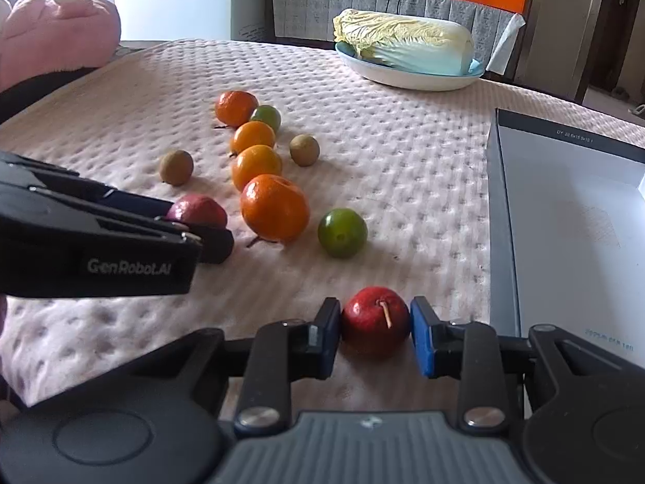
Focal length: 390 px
Operator: Sweeping upward from the bottom border of the picture, would the red apple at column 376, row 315 be reached after the green fruit at column 342, row 231?
[A] yes
[B] no
Robot: [B]
Operator: If the photo were rotated 90 degrees clockwise, which would be further right: the green fruit at column 342, row 231 or the red apple?
[A] the green fruit
[B] the red apple
Robot: [A]
